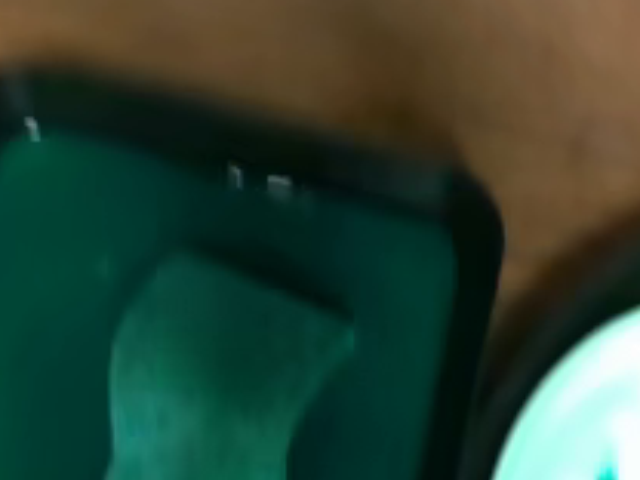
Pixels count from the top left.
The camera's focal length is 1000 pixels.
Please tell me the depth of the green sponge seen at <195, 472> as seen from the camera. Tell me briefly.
It's 30.7 cm away.
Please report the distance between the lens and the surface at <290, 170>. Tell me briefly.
I'd estimate 36.0 cm.
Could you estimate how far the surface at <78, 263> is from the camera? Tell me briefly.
It's about 35.3 cm away.
